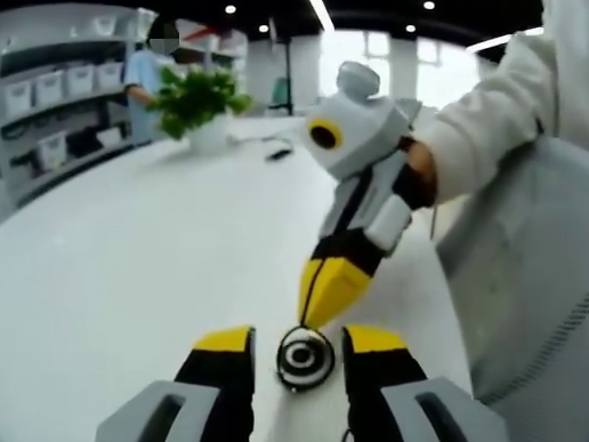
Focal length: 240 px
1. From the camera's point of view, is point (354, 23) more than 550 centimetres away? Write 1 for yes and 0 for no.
0
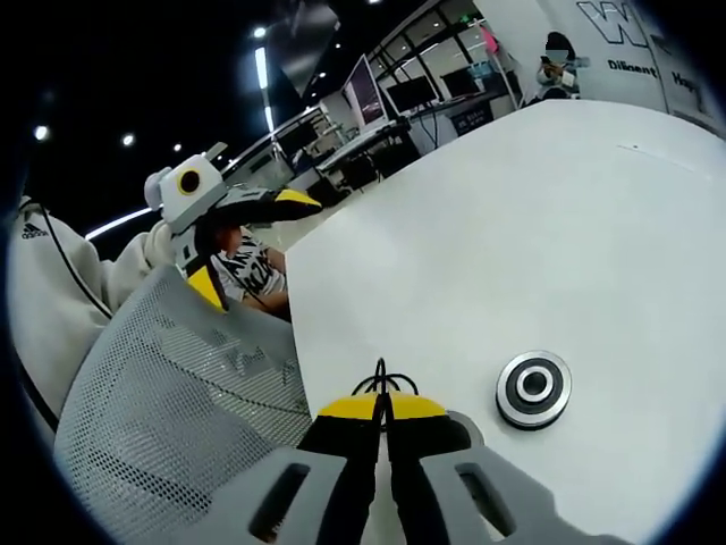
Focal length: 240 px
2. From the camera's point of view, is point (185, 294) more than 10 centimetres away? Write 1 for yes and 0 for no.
1
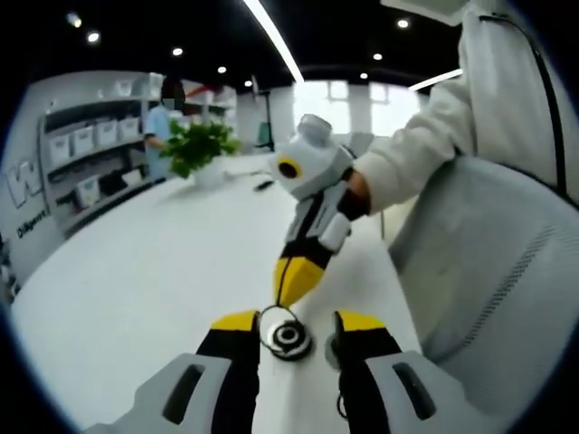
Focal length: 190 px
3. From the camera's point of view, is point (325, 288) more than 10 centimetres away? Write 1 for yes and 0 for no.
1
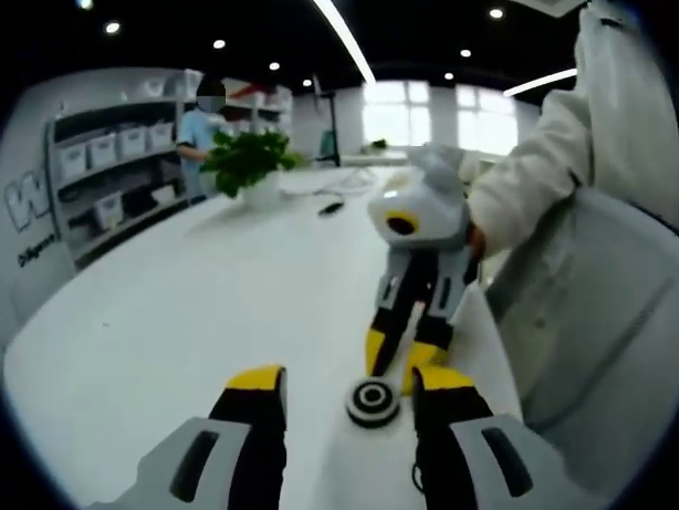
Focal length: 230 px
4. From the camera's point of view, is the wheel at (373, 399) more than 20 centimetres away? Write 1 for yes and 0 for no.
0
